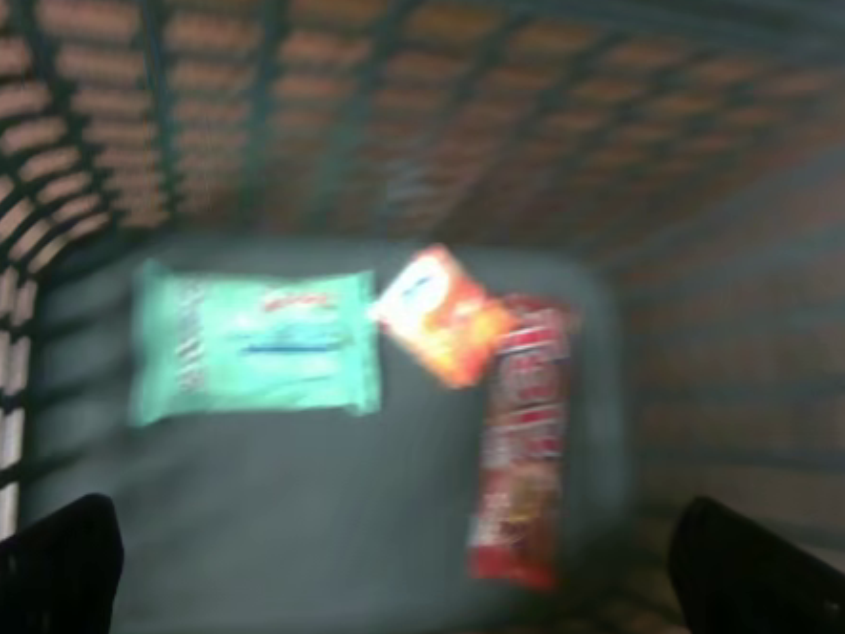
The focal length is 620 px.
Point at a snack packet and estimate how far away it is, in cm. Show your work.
Position in the image: (529, 388)
Edge pixels: (511, 579), (532, 299)
Apparent span = √((532 - 511)² + (579 - 299)²) = 281 px
Actual span ≈ 17.4 cm
Distance = focal length × actual span / apparent span = 620 × 17.4 / 281 = 38.4 cm
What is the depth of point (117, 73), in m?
0.217
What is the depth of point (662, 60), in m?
0.216
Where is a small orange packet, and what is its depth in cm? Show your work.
Position in the image: (435, 310)
Edge pixels: (398, 273), (489, 360)
Apparent span = √((489 - 398)² + (360 - 273)²) = 126 px
Actual span ≈ 7.8 cm
Distance = focal length × actual span / apparent span = 620 × 7.8 / 126 = 38.4 cm
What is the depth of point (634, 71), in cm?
22.2
